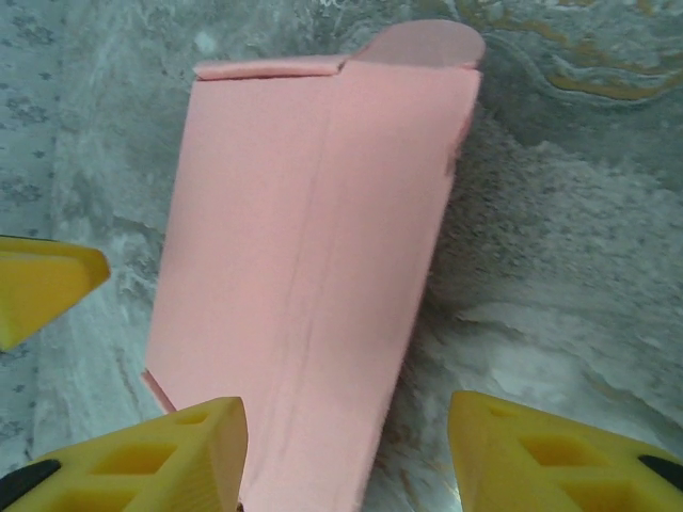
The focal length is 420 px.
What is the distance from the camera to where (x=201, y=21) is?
278mm

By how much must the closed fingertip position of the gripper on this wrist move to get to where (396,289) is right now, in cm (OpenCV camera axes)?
(1.3, -2.7, 1.5)

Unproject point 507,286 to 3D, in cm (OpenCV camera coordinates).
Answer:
(4.9, 0.9, 12.4)

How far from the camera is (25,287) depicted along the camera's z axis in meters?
0.155

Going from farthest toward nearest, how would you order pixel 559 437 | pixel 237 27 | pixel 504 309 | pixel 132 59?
pixel 132 59, pixel 237 27, pixel 504 309, pixel 559 437

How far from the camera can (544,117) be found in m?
0.119

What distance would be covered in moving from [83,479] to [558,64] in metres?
0.143

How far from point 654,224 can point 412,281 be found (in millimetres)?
60

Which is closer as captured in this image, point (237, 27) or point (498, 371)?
point (498, 371)

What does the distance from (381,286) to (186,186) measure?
0.118 m

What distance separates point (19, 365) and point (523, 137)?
0.718 metres

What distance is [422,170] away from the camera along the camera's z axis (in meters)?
0.104

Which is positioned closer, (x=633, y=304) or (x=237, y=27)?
(x=633, y=304)

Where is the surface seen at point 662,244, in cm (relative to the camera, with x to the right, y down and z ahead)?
(7.6, -0.3, 9.8)

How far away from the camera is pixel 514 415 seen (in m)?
0.078

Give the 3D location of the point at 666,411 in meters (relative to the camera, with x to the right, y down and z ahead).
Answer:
(0.075, 0.036, 0.096)

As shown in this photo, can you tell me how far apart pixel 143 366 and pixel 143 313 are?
0.133ft

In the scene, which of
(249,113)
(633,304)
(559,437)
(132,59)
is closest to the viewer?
(559,437)

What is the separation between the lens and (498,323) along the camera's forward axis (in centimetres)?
12.5

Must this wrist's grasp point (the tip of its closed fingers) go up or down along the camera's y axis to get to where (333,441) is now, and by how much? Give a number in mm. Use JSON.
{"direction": "down", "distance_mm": 18}

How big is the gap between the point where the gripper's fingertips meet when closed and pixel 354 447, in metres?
0.031

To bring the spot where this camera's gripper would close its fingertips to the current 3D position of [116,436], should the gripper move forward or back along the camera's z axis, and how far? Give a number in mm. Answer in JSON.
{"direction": "back", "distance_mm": 21}

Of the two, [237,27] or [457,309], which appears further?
[237,27]

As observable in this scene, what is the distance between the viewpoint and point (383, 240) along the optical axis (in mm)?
110

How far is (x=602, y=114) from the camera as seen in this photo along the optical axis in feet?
0.357

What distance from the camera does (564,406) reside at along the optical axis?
11.1 centimetres

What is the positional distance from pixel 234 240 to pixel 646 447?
5.15 inches
